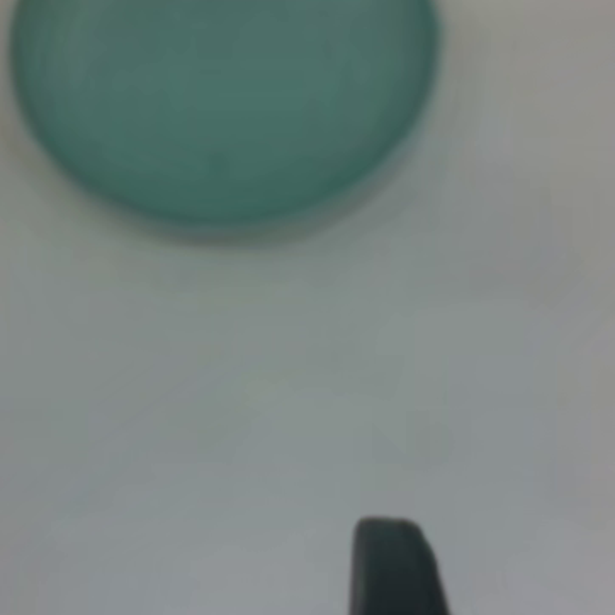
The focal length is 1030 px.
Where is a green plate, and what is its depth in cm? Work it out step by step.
Location: (226, 72)
Opposite edges: (12, 75), (434, 75)
Span in pixels = 434 - 12 = 422 px
Physical span ~ 19.7 cm
Distance from the camera = focal length * physical span / span in pixels = 1030 * 19.7 / 422 = 48.1 cm
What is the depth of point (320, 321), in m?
0.457
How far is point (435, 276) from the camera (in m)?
0.459
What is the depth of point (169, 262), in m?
0.471
